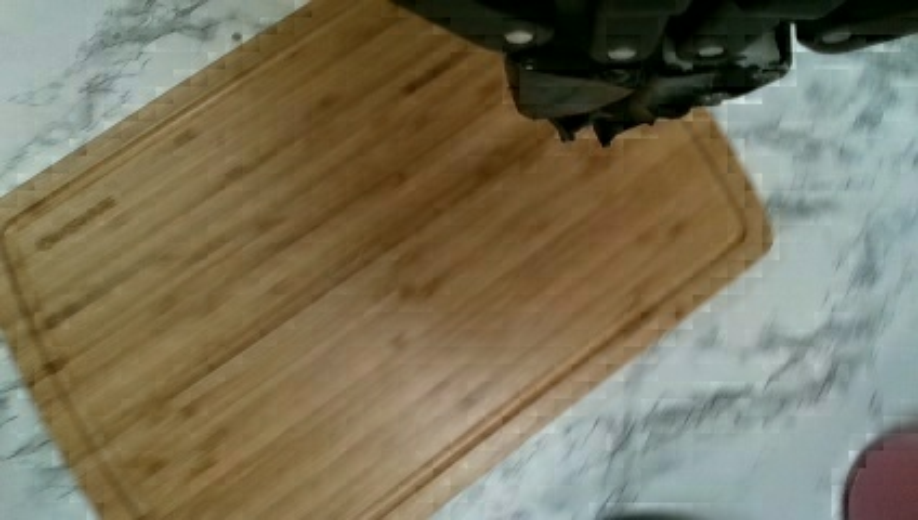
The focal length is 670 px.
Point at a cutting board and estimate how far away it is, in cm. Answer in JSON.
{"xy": [358, 293], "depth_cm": 39.1}
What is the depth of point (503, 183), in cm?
40.7
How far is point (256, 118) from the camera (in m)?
0.410
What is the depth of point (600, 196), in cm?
40.8
